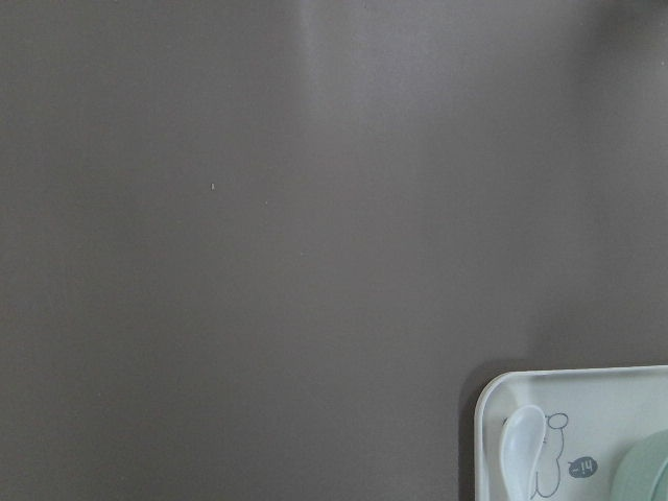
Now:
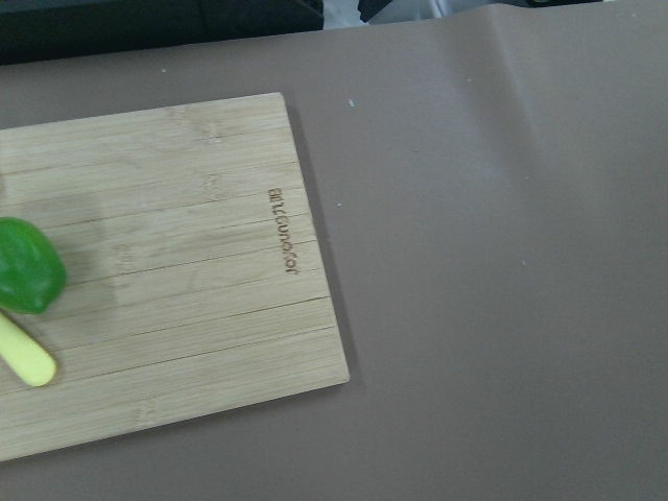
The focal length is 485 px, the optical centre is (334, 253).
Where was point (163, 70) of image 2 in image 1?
out of view
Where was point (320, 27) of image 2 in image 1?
out of view
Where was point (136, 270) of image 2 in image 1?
out of view
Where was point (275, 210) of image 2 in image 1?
out of view
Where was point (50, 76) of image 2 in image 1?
out of view
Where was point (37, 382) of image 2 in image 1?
out of view
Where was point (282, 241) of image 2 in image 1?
out of view
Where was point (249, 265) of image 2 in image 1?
out of view
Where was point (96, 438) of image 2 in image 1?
out of view
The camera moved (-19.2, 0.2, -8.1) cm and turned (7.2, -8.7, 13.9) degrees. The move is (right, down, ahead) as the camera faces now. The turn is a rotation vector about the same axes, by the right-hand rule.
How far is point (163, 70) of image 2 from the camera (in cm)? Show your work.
In image 1: out of view, so can't triangulate
Depth ~ 41.1 cm
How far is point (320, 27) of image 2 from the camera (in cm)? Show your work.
In image 1: out of view, so can't triangulate
Depth ~ 44.8 cm
